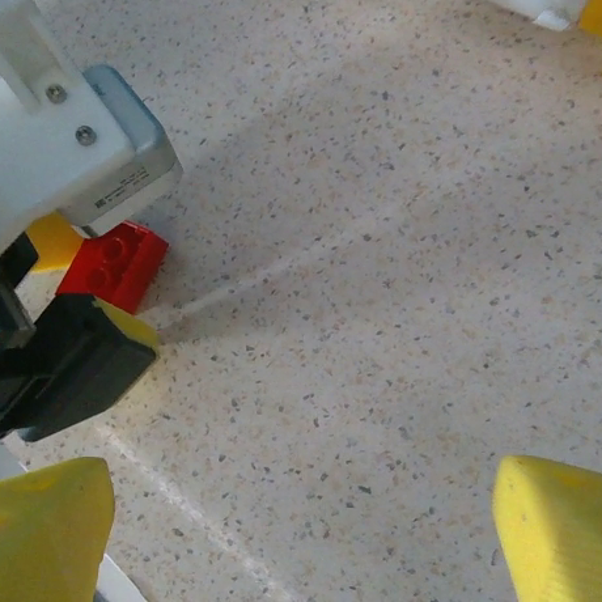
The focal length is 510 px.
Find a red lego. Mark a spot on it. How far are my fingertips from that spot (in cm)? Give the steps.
Where the fingertips would meet: at (301, 483), depth ≈ 9.3 cm
Red lego: at (115, 265), depth ≈ 24.1 cm
Ahead = object depth - fingertip depth = 24.1 - 9.3 = 14.8 cm
Right of the fingertips ≈ -8.5 cm
Down from the fingertips ≈ -4.8 cm
Straight-line distance = √(ahead² + right² + down²) = √(14.8² + (-8.5)² + (-4.8)²) = 17.7 cm
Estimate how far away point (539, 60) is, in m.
0.239
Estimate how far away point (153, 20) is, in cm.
30.1
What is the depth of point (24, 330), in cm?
15.9
